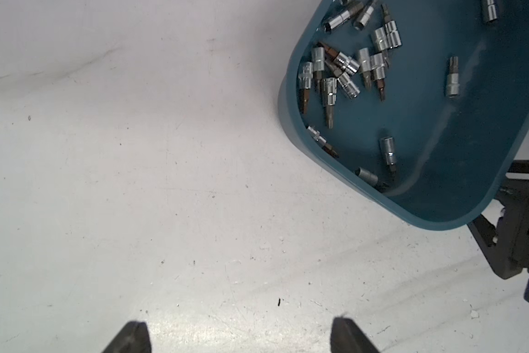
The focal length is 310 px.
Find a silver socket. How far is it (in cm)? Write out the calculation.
Pixel: (453, 79)
Opposite edges: (452, 56), (452, 97)
Apparent span = 97 − 56 = 41 px
Physical span ≈ 3.5 cm
Depth = focal length × physical span / apparent span = 310 × 3.5 / 41 = 26.5 cm
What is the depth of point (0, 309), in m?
0.220
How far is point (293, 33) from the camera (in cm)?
25.4
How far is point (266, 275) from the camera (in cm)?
25.0
